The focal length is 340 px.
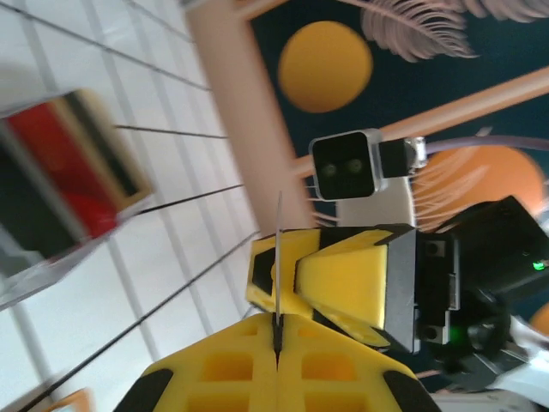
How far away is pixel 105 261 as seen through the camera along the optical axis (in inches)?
12.04

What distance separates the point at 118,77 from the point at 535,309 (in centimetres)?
79.2

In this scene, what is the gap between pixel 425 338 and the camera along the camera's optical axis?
181 mm

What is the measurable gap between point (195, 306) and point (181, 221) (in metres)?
0.110

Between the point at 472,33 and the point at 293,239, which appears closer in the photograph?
the point at 293,239

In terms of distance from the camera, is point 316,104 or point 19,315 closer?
point 19,315

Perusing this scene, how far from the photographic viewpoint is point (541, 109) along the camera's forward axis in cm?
59.1

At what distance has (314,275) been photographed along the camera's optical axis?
0.134 m

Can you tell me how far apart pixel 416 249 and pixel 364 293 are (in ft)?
0.216

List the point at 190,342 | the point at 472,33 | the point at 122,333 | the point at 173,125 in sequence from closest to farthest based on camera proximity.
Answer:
the point at 122,333 → the point at 190,342 → the point at 173,125 → the point at 472,33

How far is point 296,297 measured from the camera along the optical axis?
17.4 centimetres

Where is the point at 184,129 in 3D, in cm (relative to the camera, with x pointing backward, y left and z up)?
(-53.4, 13.9, 12.4)

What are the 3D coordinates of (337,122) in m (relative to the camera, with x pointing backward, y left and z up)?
(-0.693, -0.132, 0.175)

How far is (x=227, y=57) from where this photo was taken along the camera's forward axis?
0.726m

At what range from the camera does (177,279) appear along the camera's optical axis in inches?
15.73

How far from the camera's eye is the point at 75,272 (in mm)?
273

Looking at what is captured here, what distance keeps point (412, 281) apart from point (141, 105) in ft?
1.318
